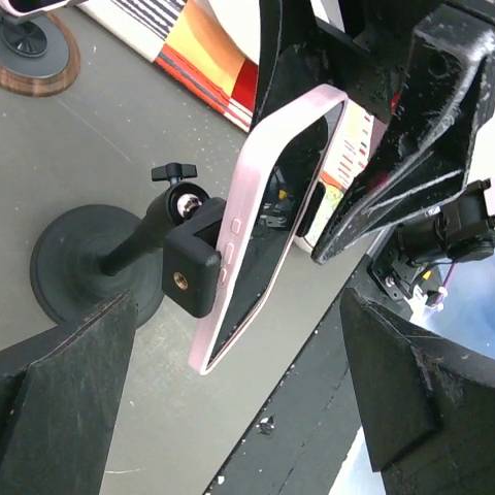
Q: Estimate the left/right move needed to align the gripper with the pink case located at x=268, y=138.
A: right 0.4 in
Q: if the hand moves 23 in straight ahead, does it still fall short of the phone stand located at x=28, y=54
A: nope
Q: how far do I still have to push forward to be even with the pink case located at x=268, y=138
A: about 1.3 in
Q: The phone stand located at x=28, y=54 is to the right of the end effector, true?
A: nope
